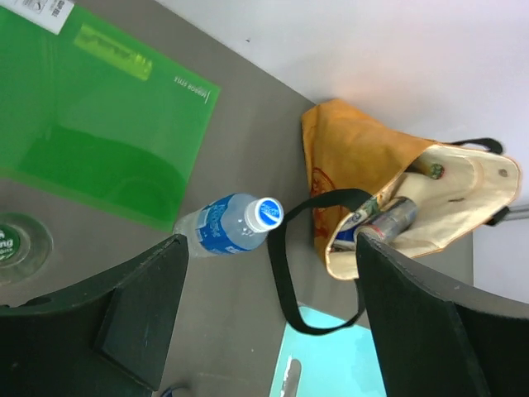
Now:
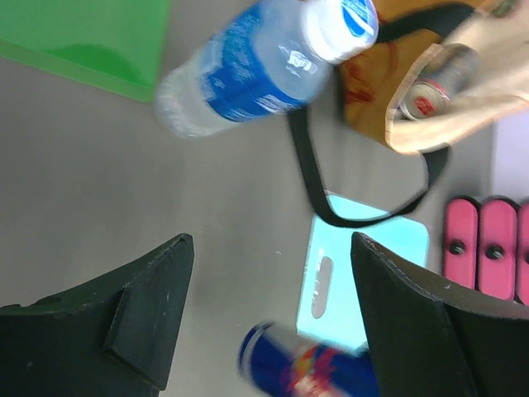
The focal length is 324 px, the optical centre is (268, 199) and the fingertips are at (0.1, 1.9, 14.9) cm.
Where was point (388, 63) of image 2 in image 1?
[338, 212]
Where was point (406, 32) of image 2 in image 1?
[332, 203]
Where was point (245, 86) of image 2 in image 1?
[218, 240]
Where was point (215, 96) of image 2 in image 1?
[204, 241]
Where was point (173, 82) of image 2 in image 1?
[184, 225]
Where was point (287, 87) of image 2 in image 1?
[240, 243]
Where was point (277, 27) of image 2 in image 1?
[234, 213]
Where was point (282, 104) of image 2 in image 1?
[239, 251]
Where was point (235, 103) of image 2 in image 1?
[215, 246]
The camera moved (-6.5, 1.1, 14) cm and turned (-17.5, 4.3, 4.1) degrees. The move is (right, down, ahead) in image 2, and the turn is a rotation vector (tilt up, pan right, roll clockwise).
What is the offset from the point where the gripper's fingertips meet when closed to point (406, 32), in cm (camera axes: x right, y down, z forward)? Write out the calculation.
Same point in image 1: (332, 203)
Lens distortion: small
Corrected for the turn = (332, 203) rotated by (17.5, -4.3, -4.1) degrees = (306, 98)
Shift in x = 306 - 406 = -100 px
Pixels from centre = 306 - 268 = 38 px
Depth = (focal length × move right - pixels from centre × move ahead) / shift = (324 × (-6.5) - 38 × 14) / (-100) = (-2106 - 532) / (-100) = -2638 / (-100) = 26.4 cm
Right of the camera ≈ 11.4 cm
Down from the camera ≈ -13.7 cm
Offset = (right, down, depth) - fingertips = (11.4, -13.7, 26.4) - (0.1, 1.9, 14.9) = (11.3, -15.6, 11.5) cm
Between the fingers? no
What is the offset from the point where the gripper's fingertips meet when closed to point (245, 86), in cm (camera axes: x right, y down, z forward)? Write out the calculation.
Same point in image 1: (218, 240)
Lens distortion: small
Corrected for the turn = (218, 240) rotated by (17.5, -4.3, -4.1) degrees = (192, 145)
Shift in y = 145 - 86 = 59 px
Pixels from centre = 145 - 199 = -54 px
Depth = (focal length × move down - pixels from centre × move ahead) / shift = (324 × 1.1 - (-54) × 14) / 59 = (356.4 - (-756)) / 59 = 1112.4 / 59 = 18.9 cm
Right of the camera = (x - centre x) × depth / focal length = (245 - 268) × 18.9 / 324 = -1.3 cm
Down from the camera = (y - centre y) × depth / focal length = (86 - 199) × 18.9 / 324 = -6.6 cm
Offset = (right, down, depth) - fingertips = (-1.3, -6.6, 18.9) - (0.1, 1.9, 14.9) = (-1.4, -8.5, 4.0) cm
Between the fingers? no
